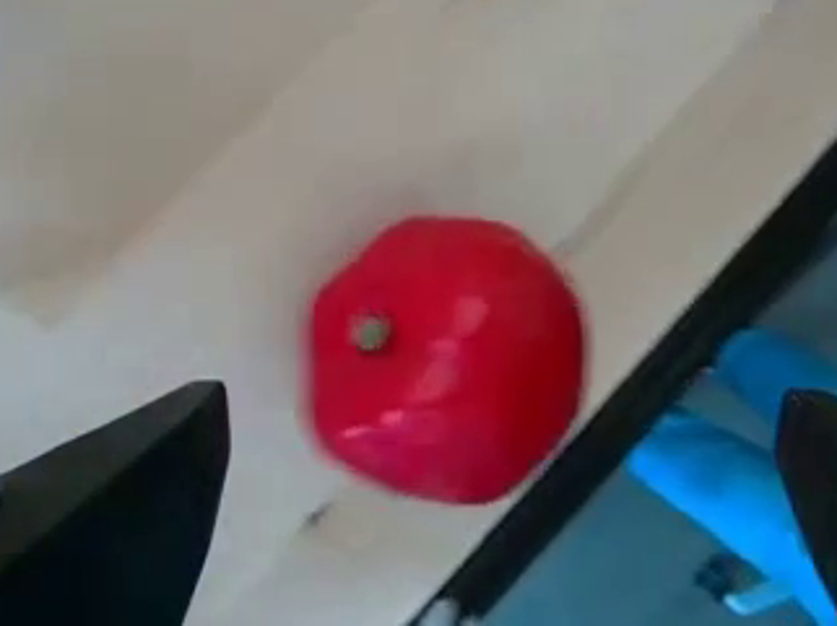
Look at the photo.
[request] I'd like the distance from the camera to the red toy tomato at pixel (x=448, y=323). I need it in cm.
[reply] The estimated depth of the red toy tomato at pixel (x=448, y=323) from the camera is 17.3 centimeters.
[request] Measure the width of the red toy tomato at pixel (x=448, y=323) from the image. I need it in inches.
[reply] The span of the red toy tomato at pixel (x=448, y=323) from edge to edge is 2.4 inches.
